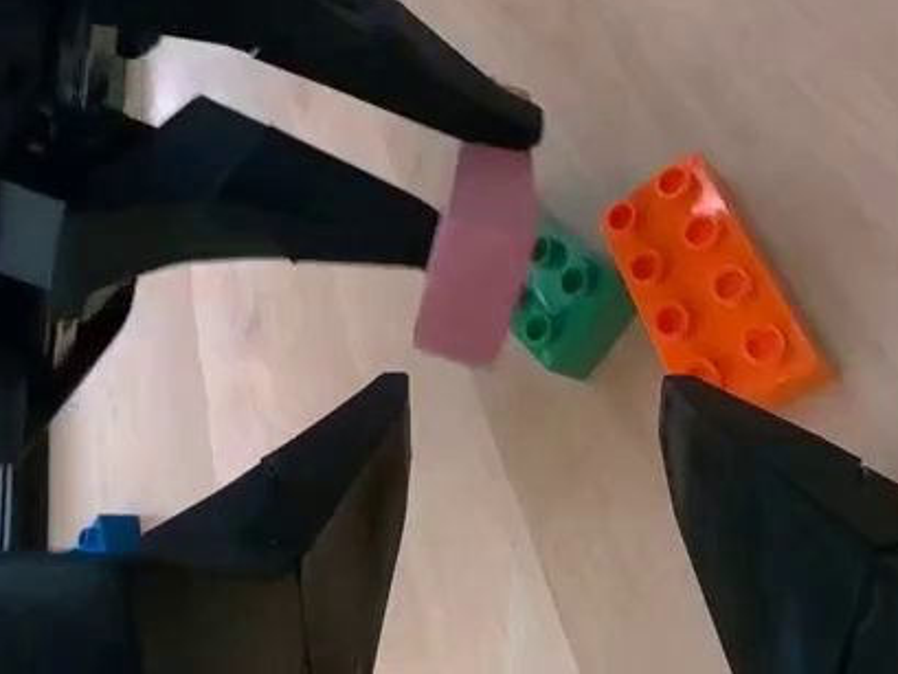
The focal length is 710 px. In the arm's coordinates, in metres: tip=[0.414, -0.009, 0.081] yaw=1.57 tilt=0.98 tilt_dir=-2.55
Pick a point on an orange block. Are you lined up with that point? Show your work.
Orange block: at (719, 286)
Spot straight below the gripper: (749, 476)
Gap right in the picture ≈ 0.008 m (measured parallel to the ground, though from here the point appears left of the landing spot)
Gap up in the picture ≈ 0.040 m
Picture right, in the arm's axes = (cos(yaw), sin(yaw)) = (cos(1.57), sin(1.57)) = (0.001, 1.000)
Picture up, in the arm's axes = (-sin(yaw), cos(yaw)) = (-1.000, 0.001)
Move = gap right × picture right + gap up × picture up = 0.008 × (0.001, 1.000) + 0.040 × (-1.000, 0.001) = (-0.040, 0.008) m
New position = tip + move = (0.414, -0.009) + (-0.040, 0.008) = (0.374, -0.001) m
Length of the move = √((-0.040)² + 0.008²) = 0.041 m
Lined up (within 0.02 m)? 0.041 ≥ 0.02, so no
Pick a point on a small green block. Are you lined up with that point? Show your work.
Small green block: at (567, 308)
Spot straight below the gripper: (749, 476)
Gap right in the picture ≈ -0.035 m
Gap up in the picture ≈ 0.045 m
Picture right, in the arm's axes = (cos(yaw), sin(yaw)) = (cos(1.57), sin(1.57)) = (0.001, 1.000)
Picture up, in the arm's axes = (-sin(yaw), cos(yaw)) = (-1.000, 0.001)
Move = gap right × picture right + gap up × picture up = -0.035 × (0.001, 1.000) + 0.045 × (-1.000, 0.001) = (-0.045, -0.035) m
New position = tip + move = (0.414, -0.009) + (-0.045, -0.035) = (0.369, -0.044) m
Length of the move = √((-0.045)² + (-0.035)²) = 0.057 m
Lined up (within 0.02 m)? 0.057 ≥ 0.02, so no
